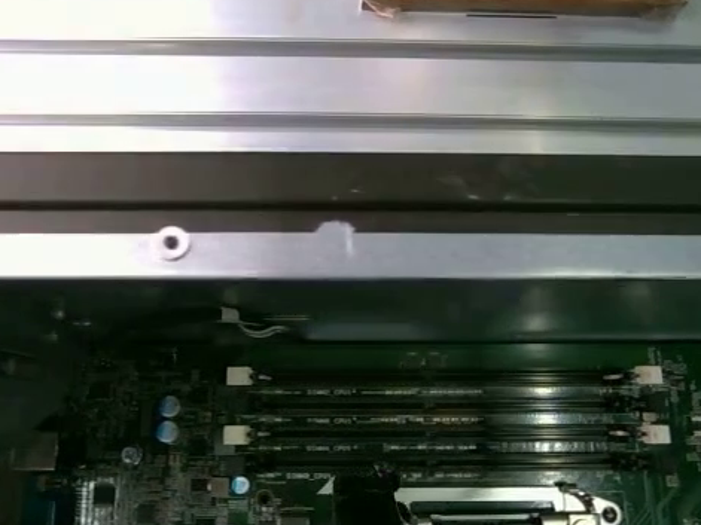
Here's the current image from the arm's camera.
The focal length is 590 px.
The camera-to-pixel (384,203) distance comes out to 3in.
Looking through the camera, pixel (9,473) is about 7in away.
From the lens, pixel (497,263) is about 3in away.
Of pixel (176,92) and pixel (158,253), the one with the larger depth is pixel (176,92).
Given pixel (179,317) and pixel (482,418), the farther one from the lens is pixel (482,418).
